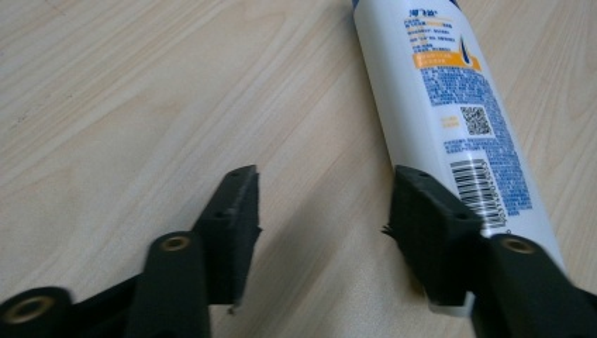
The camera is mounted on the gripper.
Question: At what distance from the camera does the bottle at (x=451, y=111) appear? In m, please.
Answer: 0.123 m

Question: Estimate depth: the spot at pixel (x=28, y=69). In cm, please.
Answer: 14.4 cm

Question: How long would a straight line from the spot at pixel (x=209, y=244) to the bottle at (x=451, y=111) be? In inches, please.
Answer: 4.2 in

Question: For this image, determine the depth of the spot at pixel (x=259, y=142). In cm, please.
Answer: 14.7 cm

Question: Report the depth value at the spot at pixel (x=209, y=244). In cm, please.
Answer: 7.2 cm

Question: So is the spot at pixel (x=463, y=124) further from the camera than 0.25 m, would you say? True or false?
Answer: False

